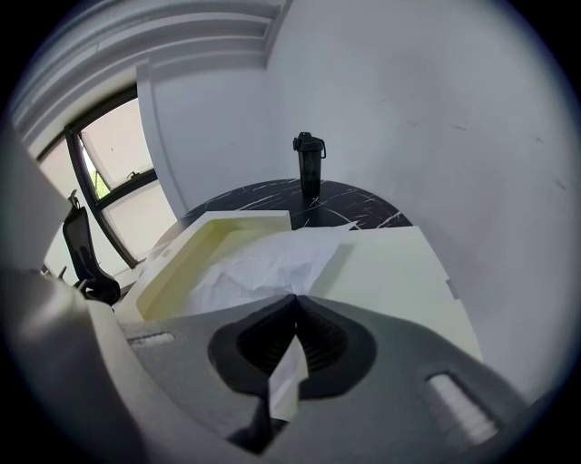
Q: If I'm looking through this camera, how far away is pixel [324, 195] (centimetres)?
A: 49.7 centimetres
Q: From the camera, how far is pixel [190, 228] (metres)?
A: 0.278 metres
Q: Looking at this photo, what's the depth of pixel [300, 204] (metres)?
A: 0.451 metres
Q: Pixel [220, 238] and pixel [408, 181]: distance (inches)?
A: 26.6 inches
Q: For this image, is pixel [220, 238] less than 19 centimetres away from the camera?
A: No
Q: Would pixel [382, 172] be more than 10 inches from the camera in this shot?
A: Yes
